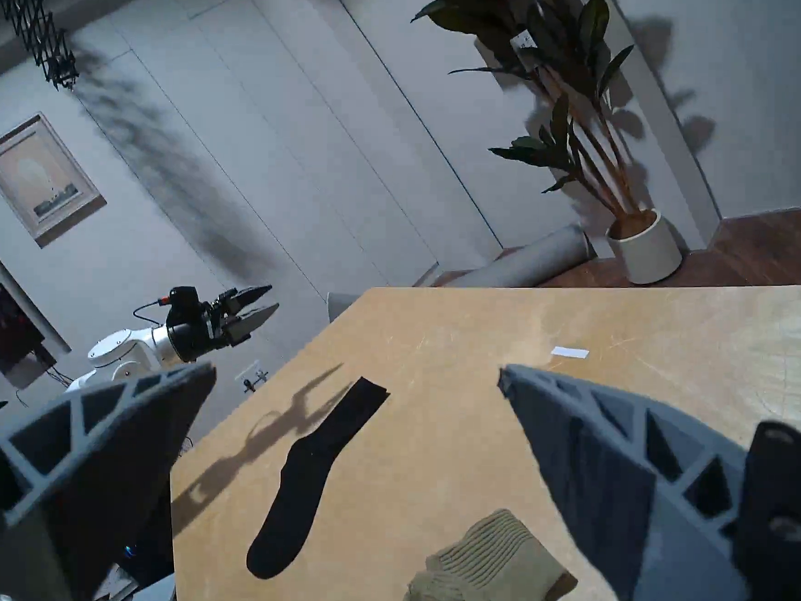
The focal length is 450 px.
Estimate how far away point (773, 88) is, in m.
1.199
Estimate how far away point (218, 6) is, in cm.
259.2
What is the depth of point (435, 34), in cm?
213.6
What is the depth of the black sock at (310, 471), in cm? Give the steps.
Actual span: about 28.0 cm
Edges: (252, 573), (364, 378)
Apparent span = sqrt((364 - 252)^2 + (573 - 378)^2) = 225 px
Distance from the camera = focal length * actual span / apparent span = 450 * 28.0 / 225 = 56.0 cm
